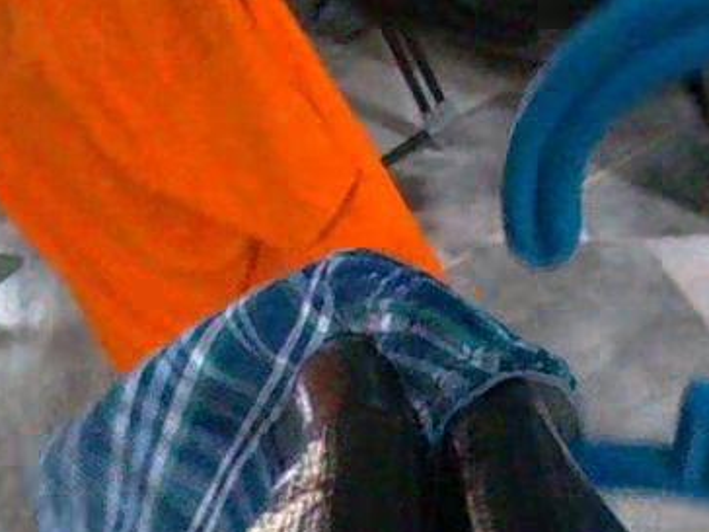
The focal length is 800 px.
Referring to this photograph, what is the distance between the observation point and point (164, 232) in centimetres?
74.3

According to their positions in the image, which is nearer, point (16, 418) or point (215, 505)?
point (215, 505)

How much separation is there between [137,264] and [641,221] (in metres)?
0.680

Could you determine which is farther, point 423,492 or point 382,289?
point 382,289

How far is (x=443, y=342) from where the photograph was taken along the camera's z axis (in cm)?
9.3

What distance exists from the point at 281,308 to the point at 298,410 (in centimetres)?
4.8

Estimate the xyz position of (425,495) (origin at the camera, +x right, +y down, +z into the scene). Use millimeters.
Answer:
(6, 20, 68)

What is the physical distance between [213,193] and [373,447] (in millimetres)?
646

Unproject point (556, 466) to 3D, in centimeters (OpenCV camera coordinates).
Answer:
(1.8, 1.8, 6.8)

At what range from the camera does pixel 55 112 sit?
69.1cm

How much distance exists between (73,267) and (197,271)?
13.9cm

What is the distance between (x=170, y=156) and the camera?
0.685 meters

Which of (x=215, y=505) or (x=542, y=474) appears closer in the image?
(x=542, y=474)

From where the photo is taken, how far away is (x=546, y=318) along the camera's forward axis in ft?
3.302

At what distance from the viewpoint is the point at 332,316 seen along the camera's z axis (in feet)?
0.376

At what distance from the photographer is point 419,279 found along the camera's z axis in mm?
110

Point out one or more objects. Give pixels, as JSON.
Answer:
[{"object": "blue plastic hanger", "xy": [550, 182]}]

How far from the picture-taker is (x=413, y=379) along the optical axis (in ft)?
0.283
